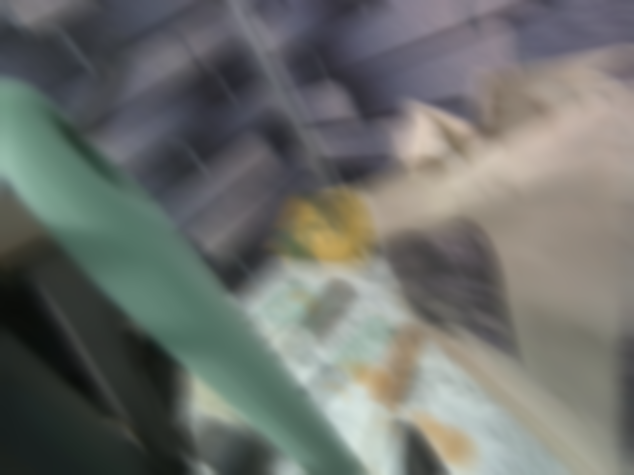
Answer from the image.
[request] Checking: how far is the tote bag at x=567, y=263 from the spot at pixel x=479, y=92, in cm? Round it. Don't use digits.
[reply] Twenty centimetres
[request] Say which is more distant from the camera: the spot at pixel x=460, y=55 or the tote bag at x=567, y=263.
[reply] The spot at pixel x=460, y=55
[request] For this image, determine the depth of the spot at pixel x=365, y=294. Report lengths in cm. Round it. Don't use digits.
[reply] Sixty-two centimetres
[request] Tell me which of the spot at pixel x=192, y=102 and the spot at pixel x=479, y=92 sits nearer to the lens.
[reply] The spot at pixel x=479, y=92
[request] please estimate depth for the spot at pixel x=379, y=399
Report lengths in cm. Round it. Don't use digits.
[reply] Forty-three centimetres
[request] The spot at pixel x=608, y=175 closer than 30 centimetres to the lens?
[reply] Yes
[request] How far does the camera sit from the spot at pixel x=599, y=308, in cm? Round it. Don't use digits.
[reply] Twenty-two centimetres
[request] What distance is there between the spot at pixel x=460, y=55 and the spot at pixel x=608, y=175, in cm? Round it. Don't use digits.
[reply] Thirty-eight centimetres
